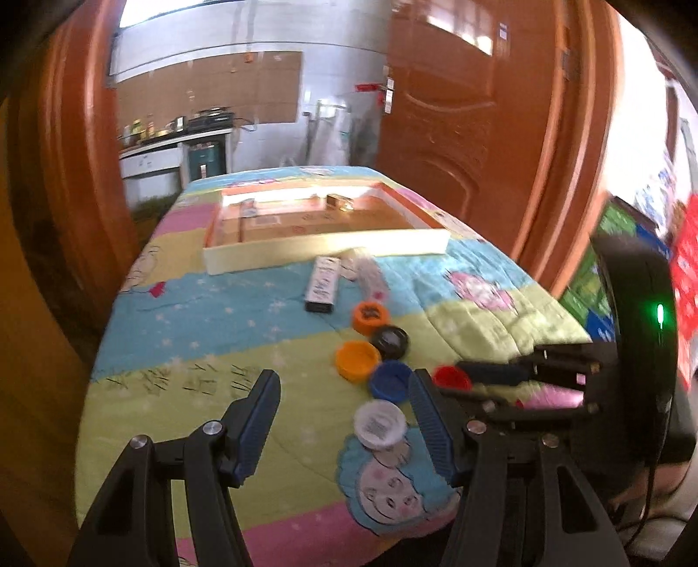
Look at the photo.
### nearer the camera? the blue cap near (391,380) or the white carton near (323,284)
The blue cap

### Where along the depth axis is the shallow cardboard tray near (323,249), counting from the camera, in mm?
288 mm

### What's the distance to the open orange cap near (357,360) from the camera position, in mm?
186 mm

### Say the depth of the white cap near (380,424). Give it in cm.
15.3 cm

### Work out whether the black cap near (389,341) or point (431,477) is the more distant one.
The black cap near (389,341)

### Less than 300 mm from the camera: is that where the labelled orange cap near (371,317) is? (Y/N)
Y

